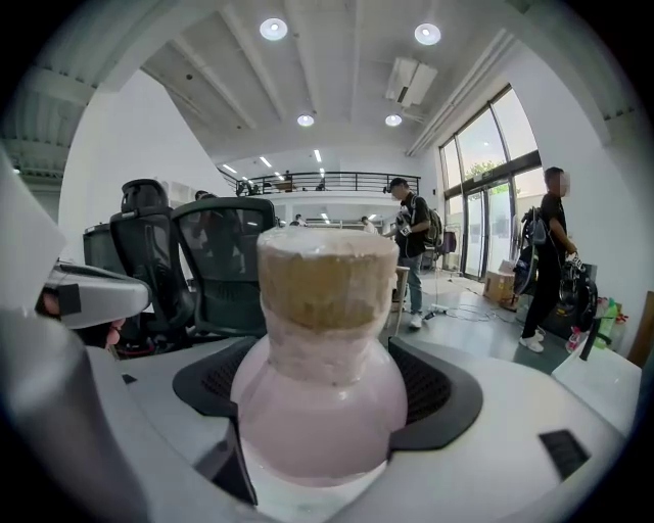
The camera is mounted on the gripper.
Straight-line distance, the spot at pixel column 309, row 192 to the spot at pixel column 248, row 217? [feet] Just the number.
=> 15.9
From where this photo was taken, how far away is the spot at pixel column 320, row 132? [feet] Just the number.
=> 13.5
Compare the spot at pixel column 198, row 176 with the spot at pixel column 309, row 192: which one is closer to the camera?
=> spot at pixel column 198, row 176
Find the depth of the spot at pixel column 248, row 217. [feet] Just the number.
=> 1.6
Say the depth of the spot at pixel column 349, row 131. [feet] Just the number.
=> 13.4
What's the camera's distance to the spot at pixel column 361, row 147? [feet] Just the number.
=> 14.4
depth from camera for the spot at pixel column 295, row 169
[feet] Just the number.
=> 16.0
